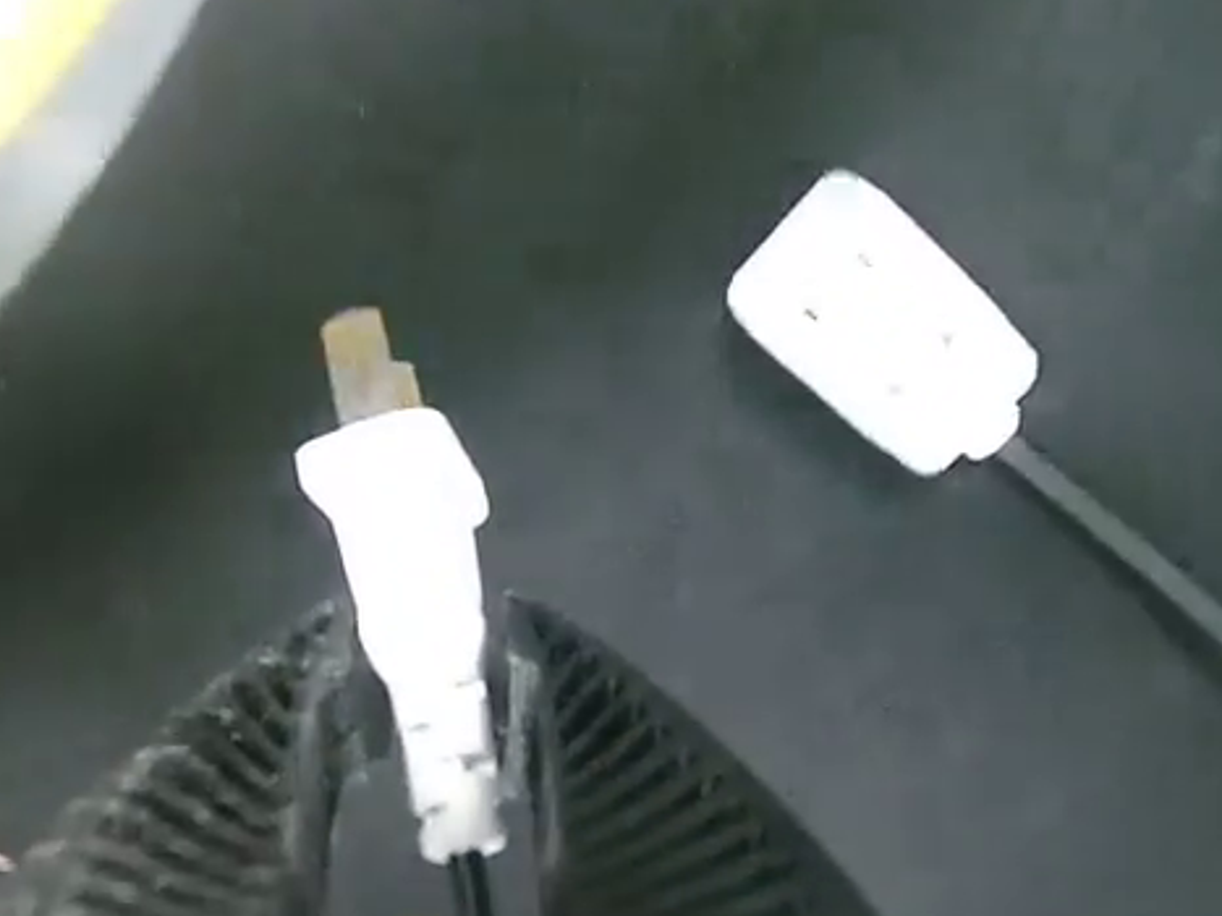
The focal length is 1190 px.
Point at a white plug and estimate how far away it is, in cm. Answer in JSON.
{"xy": [846, 297], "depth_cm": 19.9}
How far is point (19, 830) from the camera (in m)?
0.26
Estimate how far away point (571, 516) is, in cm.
23.2
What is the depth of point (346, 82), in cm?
20.7
